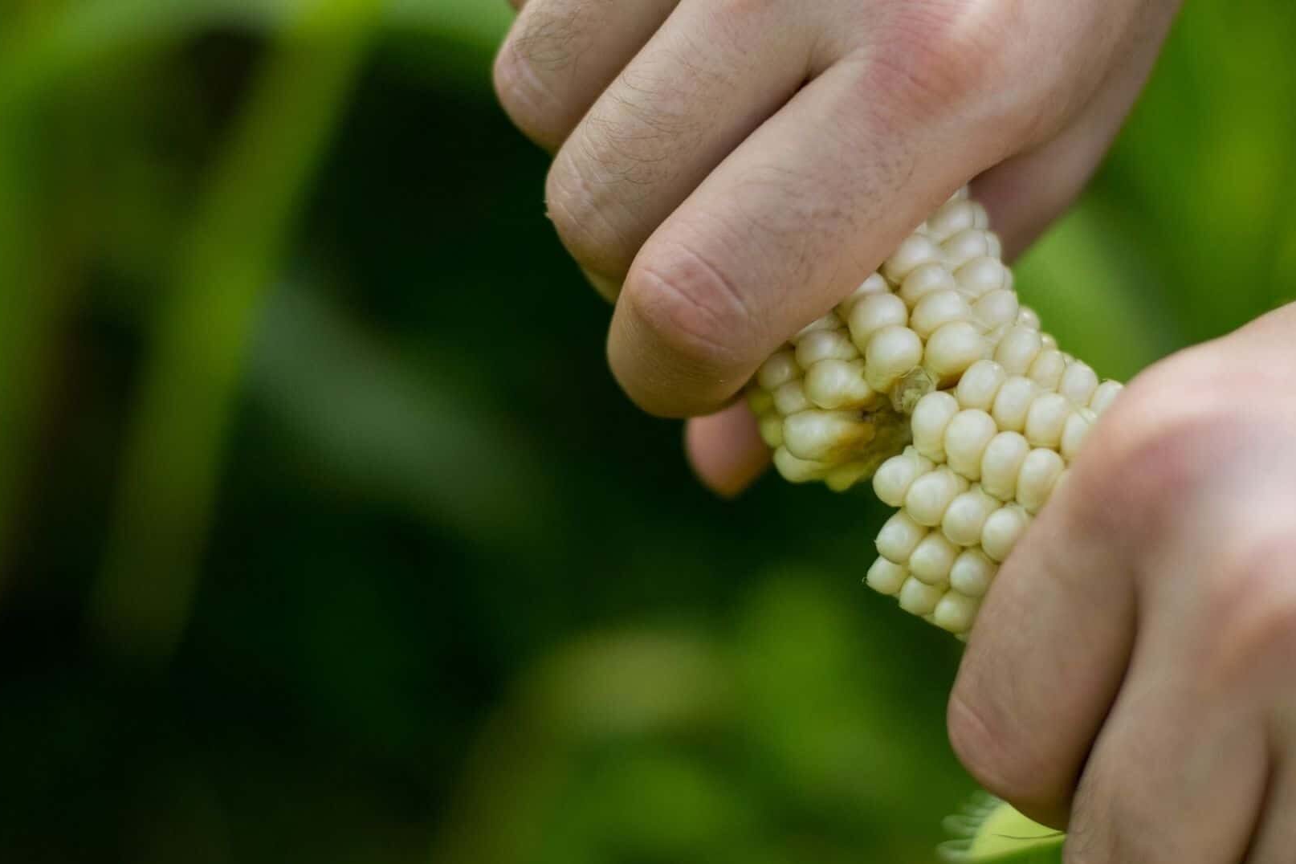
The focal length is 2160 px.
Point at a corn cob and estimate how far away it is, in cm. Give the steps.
Pixel: (934, 413)
Edges: (924, 224), (952, 631)
Span in pixels = √((952 − 924)² + (631 − 224)²) = 408 px
Actual span ≈ 5.5 cm
Depth = focal length × actual span ÷ span in pixels = 2160 × 5.5 ÷ 408 = 29.1 cm
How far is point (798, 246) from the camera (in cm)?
28.7
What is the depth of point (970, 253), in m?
0.304
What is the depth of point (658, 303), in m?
0.291
